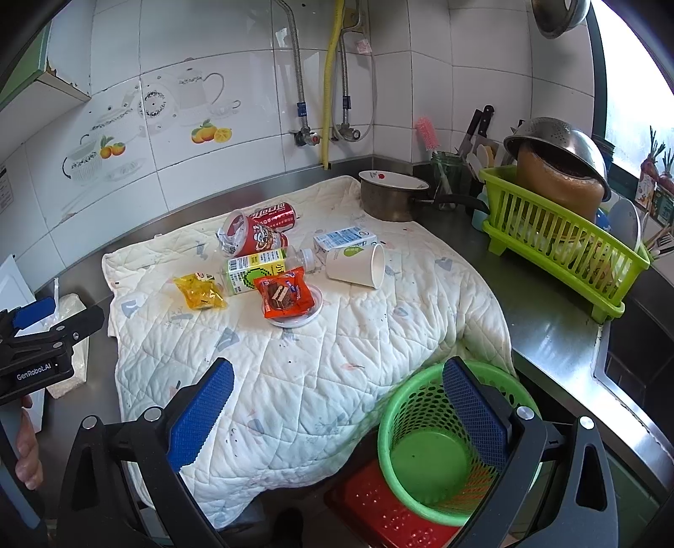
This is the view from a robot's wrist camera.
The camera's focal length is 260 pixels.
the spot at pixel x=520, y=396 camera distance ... 32cm
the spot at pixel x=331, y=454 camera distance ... 33cm
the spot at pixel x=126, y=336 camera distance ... 35cm
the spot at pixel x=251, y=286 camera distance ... 44cm
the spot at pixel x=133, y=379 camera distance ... 29cm
